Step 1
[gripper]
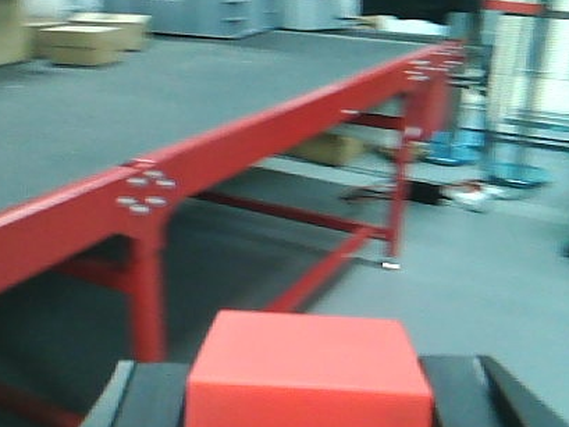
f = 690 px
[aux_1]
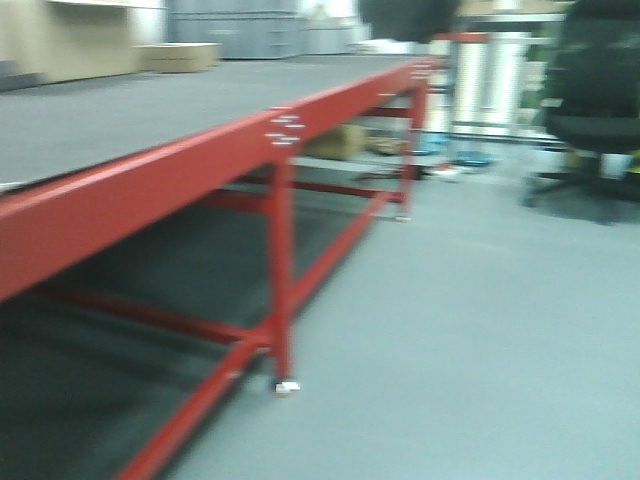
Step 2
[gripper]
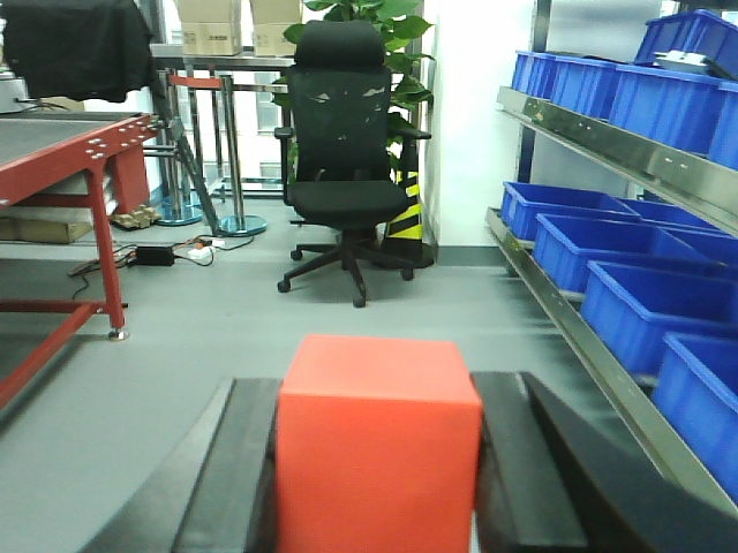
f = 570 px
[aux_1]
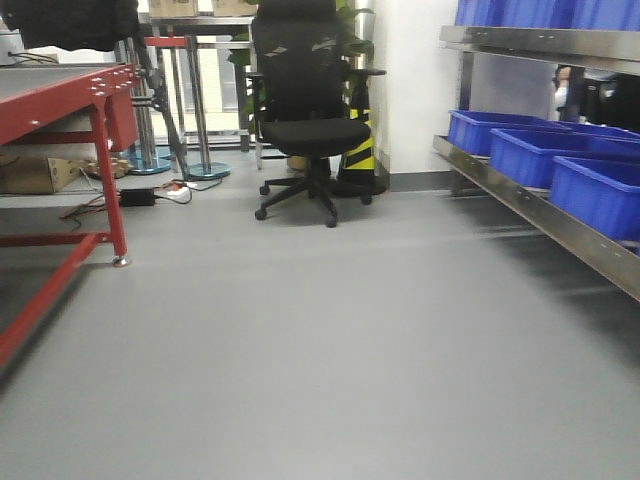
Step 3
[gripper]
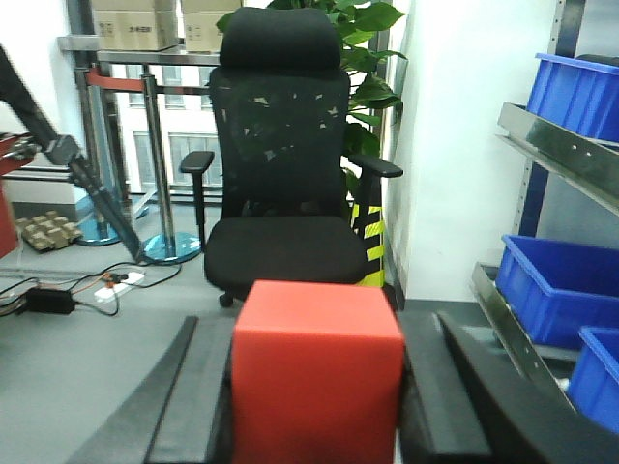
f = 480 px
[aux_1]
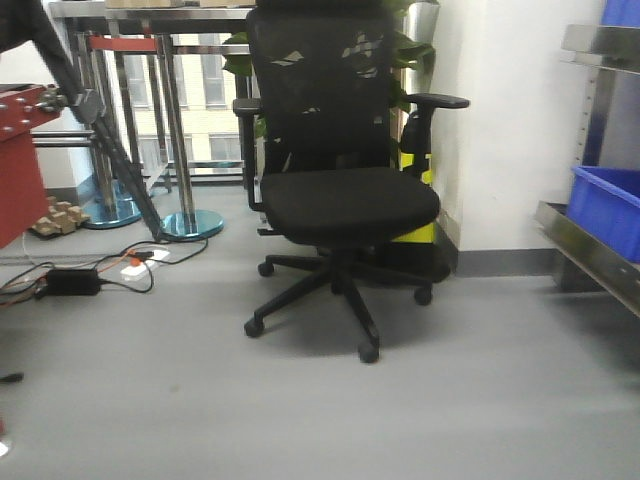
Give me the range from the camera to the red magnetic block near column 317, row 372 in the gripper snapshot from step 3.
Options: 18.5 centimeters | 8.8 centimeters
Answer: 8.8 centimeters
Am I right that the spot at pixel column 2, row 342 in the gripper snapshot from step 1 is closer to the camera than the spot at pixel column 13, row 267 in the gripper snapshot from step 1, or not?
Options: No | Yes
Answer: No
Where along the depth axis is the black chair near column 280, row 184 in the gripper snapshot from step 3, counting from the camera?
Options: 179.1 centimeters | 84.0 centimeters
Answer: 179.1 centimeters
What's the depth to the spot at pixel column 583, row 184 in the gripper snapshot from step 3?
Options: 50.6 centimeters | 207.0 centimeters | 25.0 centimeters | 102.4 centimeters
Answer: 102.4 centimeters
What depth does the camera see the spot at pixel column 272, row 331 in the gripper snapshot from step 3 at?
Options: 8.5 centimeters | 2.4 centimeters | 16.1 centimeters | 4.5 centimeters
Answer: 8.5 centimeters
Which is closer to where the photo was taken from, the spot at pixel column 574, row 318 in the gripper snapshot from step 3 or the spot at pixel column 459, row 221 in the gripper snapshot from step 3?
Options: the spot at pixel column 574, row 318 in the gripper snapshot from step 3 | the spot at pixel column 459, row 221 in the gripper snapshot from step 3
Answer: the spot at pixel column 574, row 318 in the gripper snapshot from step 3
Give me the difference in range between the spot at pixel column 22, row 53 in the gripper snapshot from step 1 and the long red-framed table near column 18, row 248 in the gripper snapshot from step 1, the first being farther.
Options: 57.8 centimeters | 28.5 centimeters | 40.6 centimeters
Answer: 57.8 centimeters
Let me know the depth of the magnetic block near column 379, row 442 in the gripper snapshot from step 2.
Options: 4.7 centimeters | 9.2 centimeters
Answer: 9.2 centimeters
